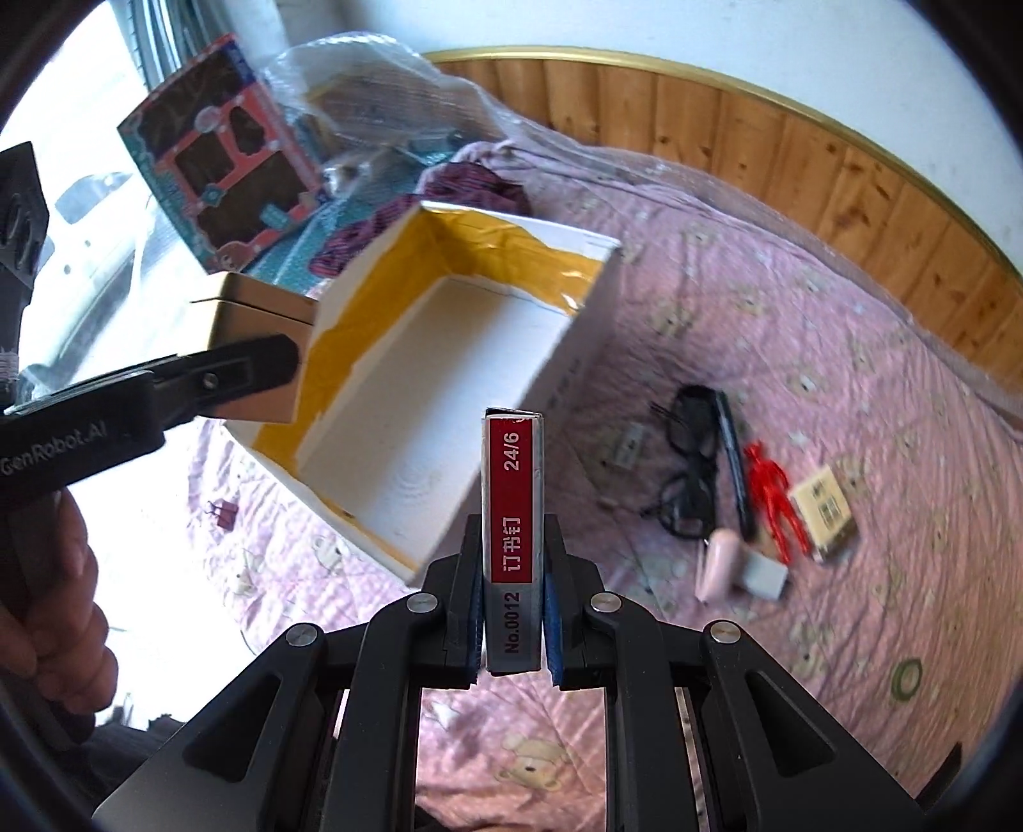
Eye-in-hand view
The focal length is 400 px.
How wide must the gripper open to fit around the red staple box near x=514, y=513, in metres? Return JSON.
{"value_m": 0.015}

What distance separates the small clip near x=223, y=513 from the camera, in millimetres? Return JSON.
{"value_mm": 365}

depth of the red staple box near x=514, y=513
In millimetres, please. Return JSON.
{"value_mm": 93}

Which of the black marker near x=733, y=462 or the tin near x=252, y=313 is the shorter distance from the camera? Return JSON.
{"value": "tin"}

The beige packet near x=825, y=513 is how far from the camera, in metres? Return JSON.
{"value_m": 0.261}

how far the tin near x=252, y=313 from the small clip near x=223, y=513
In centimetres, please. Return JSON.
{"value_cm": 37.8}

